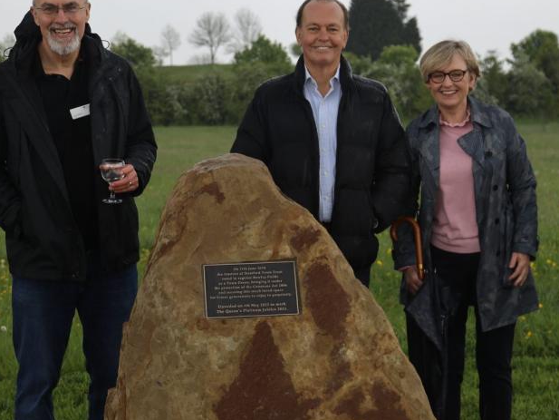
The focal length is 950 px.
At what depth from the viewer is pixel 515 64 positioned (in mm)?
71782

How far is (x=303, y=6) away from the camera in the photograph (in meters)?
5.38

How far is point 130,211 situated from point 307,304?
127 cm

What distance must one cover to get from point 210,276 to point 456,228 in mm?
1707

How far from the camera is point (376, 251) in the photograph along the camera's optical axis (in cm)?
542

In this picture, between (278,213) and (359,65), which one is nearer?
(278,213)

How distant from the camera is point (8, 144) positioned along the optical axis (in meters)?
5.42

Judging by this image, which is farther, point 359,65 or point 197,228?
point 359,65

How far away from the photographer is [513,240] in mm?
5857

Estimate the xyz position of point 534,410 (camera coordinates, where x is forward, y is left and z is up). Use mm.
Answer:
(7601, -2064, -1624)

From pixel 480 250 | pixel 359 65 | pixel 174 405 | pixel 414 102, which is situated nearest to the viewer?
pixel 174 405

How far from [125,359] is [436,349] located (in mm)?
2048

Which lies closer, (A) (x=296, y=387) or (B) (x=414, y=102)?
(A) (x=296, y=387)

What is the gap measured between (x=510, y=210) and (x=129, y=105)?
2.41 m

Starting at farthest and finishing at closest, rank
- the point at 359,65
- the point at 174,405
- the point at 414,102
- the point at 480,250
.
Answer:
the point at 359,65 > the point at 414,102 > the point at 480,250 > the point at 174,405

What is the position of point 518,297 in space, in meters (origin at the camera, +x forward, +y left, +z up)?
(5.83, -1.48, -0.54)

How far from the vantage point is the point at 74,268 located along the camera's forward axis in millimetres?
5356

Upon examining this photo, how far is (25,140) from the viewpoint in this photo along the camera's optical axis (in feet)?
17.5

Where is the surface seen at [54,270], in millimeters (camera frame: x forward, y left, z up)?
(5319, 1233, -335)

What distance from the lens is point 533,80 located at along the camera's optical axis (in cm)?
6959

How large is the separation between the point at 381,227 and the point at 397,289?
589cm

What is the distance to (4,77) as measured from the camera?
17.6 feet

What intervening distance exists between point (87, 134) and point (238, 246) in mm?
1174
